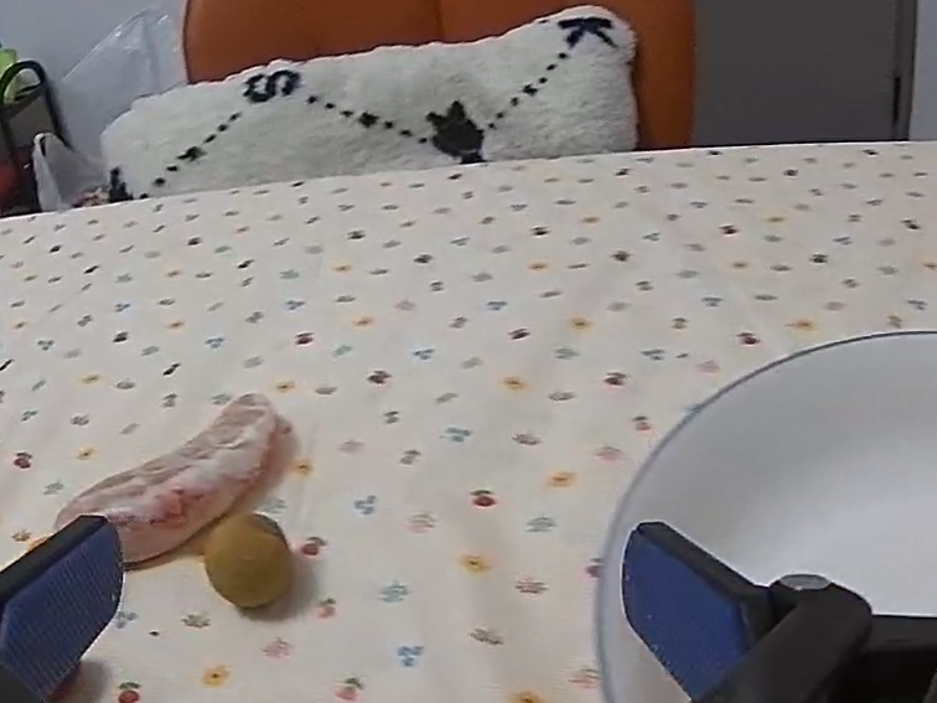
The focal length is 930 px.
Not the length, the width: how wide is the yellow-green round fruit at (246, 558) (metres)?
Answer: 0.026
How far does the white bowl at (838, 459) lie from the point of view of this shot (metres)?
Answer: 0.242
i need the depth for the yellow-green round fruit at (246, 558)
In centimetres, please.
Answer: 25.1
